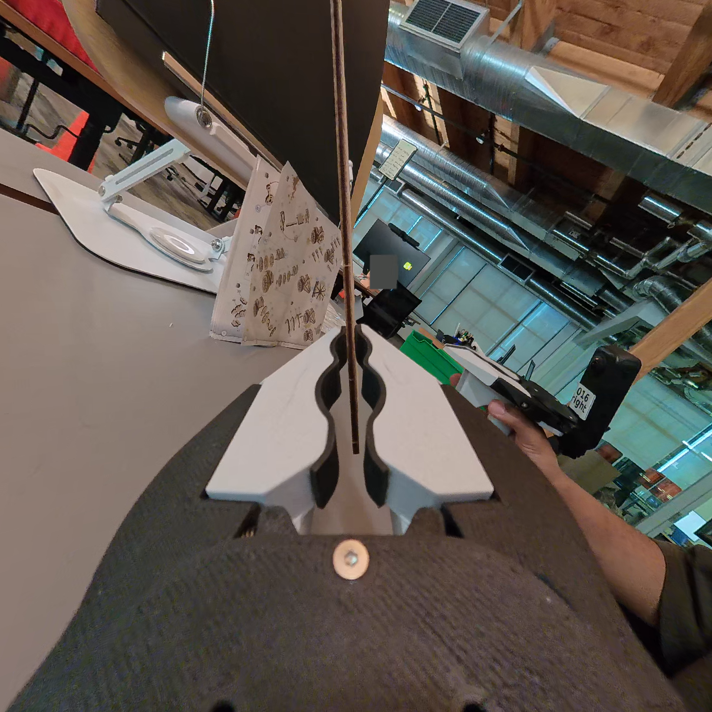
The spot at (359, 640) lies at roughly 4.2 cm from the camera.
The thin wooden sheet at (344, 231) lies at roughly 10.6 cm from the camera.
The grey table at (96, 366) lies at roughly 16.6 cm from the camera.
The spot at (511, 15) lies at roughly 228.5 cm from the camera.
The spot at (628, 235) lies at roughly 373.0 cm from the camera.
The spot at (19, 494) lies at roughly 10.4 cm from the camera.
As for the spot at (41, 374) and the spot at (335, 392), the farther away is the spot at (41, 374).
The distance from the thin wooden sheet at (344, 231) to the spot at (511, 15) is 356.8 cm.
